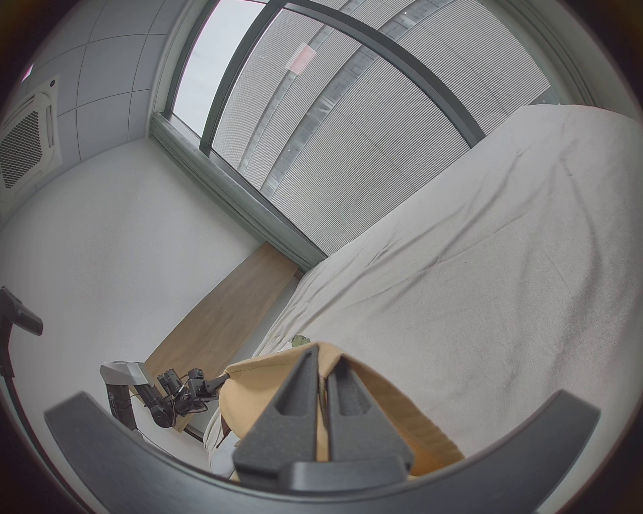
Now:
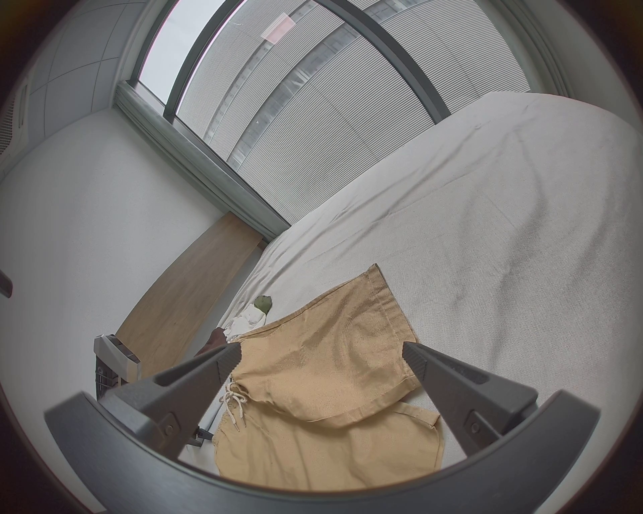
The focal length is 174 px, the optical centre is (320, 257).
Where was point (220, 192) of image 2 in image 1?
[257, 224]
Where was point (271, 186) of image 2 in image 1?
[307, 217]
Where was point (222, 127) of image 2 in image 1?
[255, 157]
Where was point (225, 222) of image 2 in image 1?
[262, 252]
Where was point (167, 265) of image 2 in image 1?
[204, 293]
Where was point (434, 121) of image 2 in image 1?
[469, 145]
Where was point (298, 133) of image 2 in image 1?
[332, 165]
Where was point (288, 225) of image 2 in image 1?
[325, 256]
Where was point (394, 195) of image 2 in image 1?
[441, 238]
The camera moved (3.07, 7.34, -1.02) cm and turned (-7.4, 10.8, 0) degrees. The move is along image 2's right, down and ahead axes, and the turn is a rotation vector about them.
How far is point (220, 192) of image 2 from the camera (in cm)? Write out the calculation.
Same point in image 1: (257, 224)
Lens distortion: too large to triangulate
Estimated depth ≈ 125.6 cm
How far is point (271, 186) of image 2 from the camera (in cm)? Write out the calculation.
Same point in image 1: (307, 217)
Lens distortion: small
With the camera's turn undone = (307, 217) rotated by (7.4, -10.8, 0) degrees = (272, 191)
Shift in y = 191 - 186 = 5 px, too small to triangulate
Estimated depth ≈ 133.2 cm
